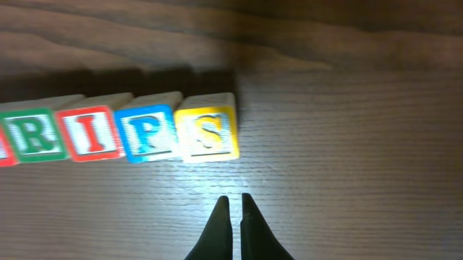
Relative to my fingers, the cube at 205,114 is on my left.
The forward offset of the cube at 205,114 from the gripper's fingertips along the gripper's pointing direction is 3.8 centimetres.
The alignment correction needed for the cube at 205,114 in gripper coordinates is 1.2 centimetres to the left and 2.9 centimetres up.
